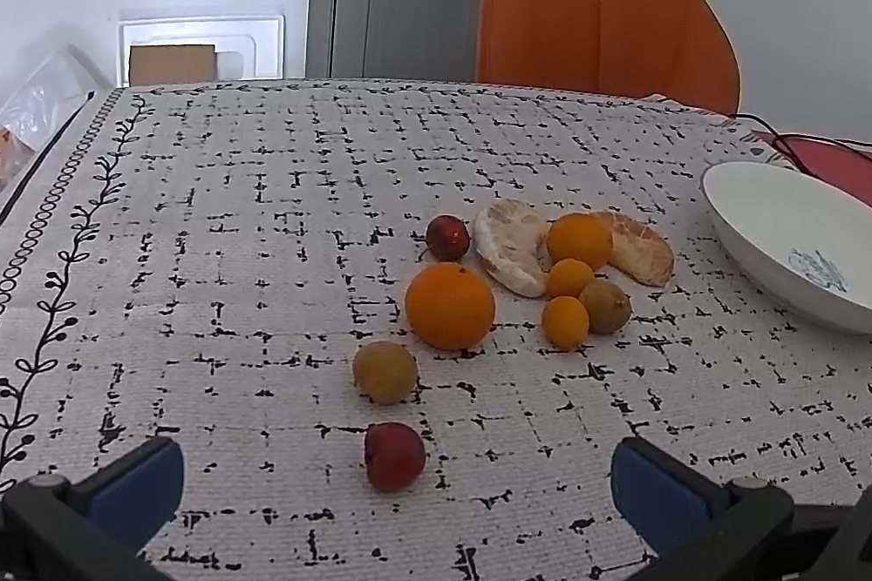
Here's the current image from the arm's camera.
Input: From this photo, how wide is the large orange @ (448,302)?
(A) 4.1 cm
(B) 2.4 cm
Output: A
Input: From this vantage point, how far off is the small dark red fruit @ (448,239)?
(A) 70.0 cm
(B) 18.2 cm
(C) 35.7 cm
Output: C
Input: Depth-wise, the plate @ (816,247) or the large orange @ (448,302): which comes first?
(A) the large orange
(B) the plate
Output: A
